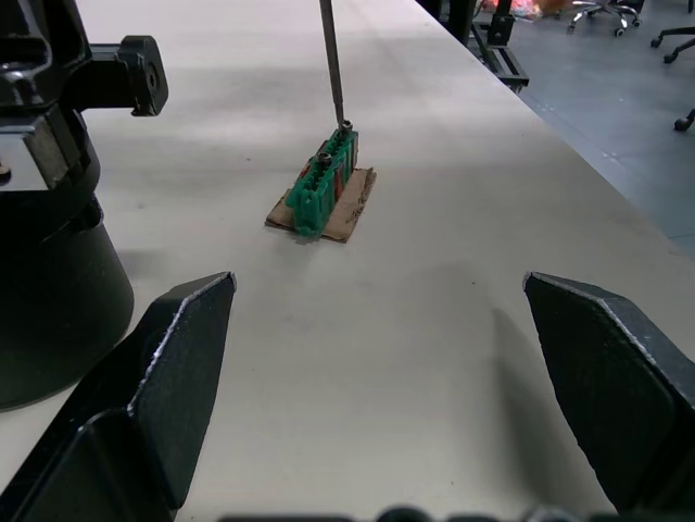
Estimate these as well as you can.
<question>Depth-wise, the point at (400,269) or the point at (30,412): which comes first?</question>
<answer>The point at (30,412)</answer>
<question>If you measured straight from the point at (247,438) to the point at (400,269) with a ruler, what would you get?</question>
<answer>~6.4 centimetres</answer>
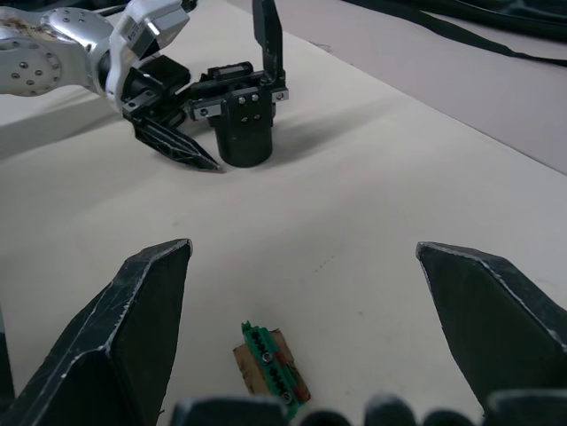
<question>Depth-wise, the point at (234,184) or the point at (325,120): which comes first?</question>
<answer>The point at (234,184)</answer>
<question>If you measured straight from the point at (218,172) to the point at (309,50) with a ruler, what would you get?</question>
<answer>~24.1 centimetres</answer>
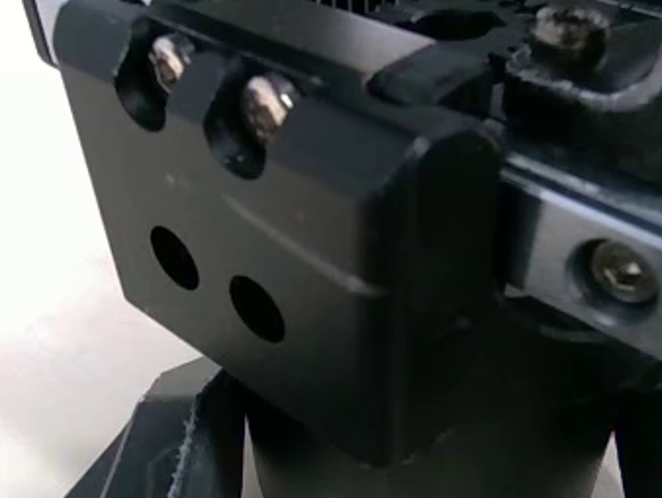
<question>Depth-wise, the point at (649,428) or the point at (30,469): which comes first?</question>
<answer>The point at (649,428)</answer>
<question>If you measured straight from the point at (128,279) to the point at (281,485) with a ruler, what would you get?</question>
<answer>~2.9 centimetres</answer>
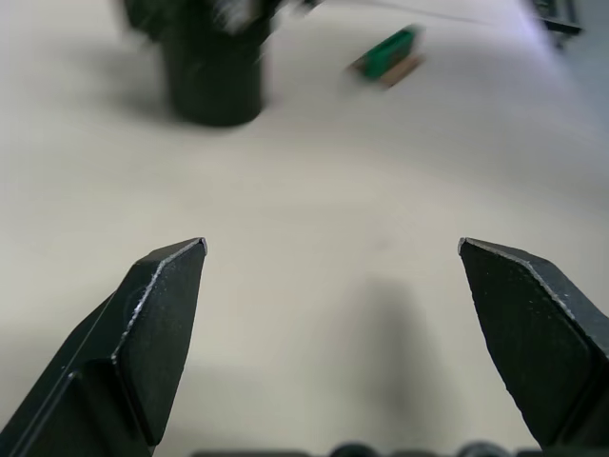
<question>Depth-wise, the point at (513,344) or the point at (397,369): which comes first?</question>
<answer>The point at (513,344)</answer>
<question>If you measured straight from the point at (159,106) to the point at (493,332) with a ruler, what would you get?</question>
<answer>~17.0 centimetres</answer>
